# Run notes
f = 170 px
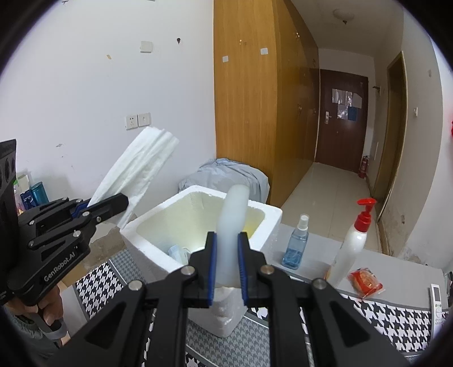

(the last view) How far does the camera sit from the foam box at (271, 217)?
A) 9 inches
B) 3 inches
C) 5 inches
A
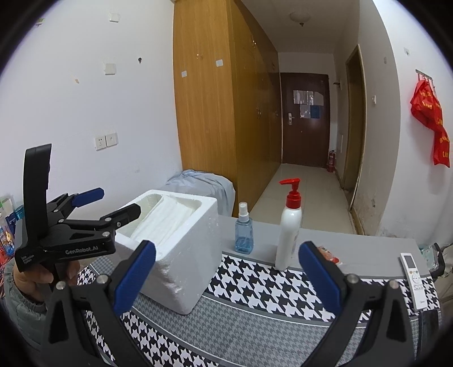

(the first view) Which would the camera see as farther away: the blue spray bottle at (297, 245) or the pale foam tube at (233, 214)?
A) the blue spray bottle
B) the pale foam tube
A
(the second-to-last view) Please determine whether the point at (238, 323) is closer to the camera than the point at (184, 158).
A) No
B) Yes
B
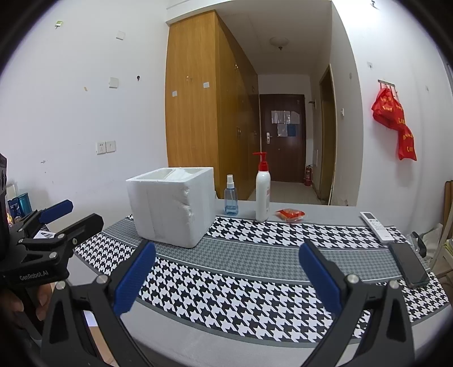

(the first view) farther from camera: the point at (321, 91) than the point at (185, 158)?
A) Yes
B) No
A
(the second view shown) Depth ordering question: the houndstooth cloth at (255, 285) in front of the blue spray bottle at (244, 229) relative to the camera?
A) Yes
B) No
A
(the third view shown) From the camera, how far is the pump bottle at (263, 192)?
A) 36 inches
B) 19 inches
B
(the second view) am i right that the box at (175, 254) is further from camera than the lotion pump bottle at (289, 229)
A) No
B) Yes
A
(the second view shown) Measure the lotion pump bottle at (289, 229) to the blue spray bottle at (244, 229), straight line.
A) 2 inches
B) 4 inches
B
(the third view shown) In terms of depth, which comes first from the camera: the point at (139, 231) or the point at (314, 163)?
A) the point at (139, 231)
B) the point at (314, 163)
A
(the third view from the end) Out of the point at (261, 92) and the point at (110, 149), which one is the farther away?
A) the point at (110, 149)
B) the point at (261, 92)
B
